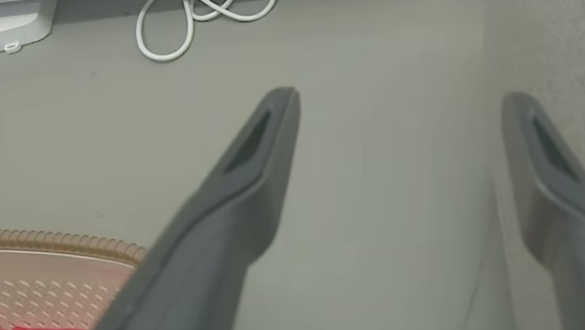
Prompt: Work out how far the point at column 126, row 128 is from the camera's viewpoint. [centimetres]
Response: 64.6 centimetres

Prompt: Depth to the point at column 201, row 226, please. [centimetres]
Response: 8.0 centimetres

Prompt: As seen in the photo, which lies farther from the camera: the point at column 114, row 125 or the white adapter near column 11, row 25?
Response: the white adapter near column 11, row 25

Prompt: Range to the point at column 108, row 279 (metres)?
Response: 0.378 metres

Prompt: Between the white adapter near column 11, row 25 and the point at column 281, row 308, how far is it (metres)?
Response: 0.578 metres

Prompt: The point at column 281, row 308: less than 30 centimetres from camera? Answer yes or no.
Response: no

